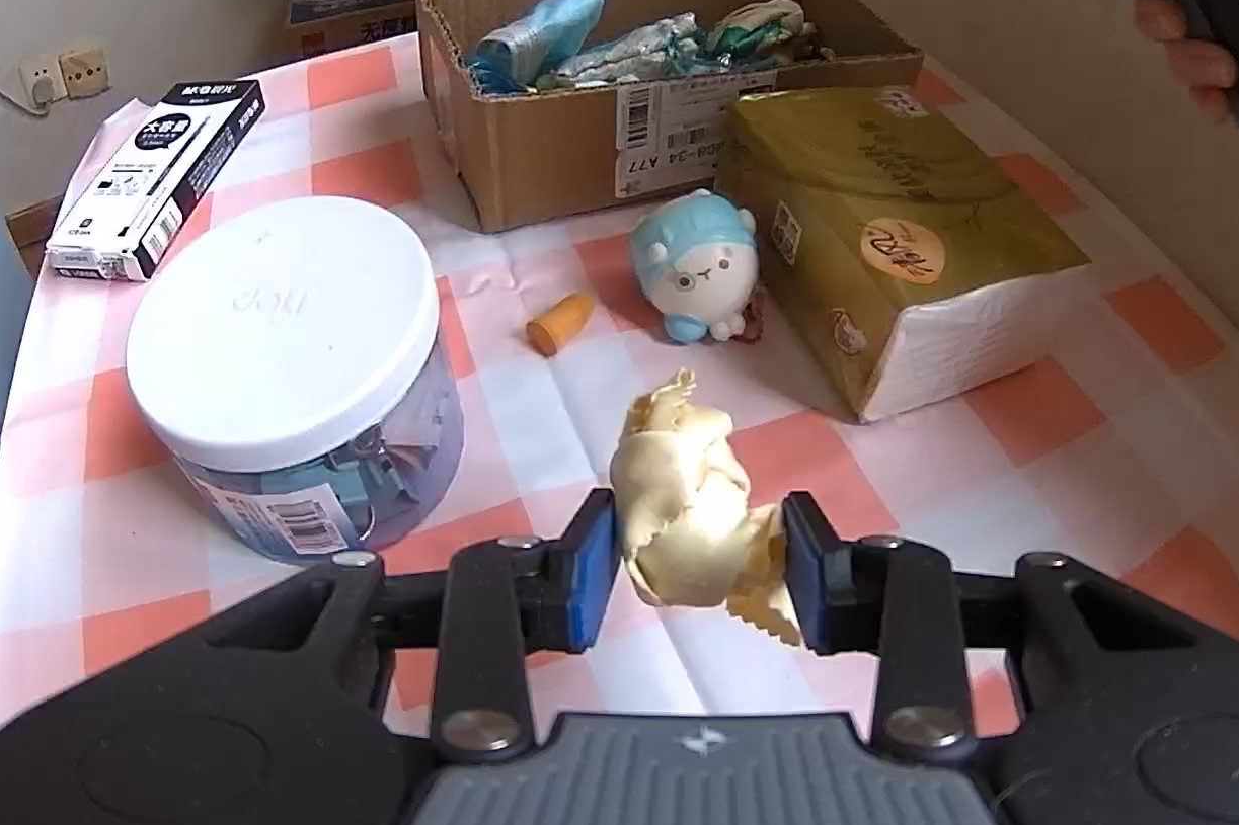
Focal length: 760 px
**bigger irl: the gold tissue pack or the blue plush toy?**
The gold tissue pack.

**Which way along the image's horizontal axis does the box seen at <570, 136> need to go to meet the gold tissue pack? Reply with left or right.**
Right.

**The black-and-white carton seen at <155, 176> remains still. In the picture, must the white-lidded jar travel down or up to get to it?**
Up.

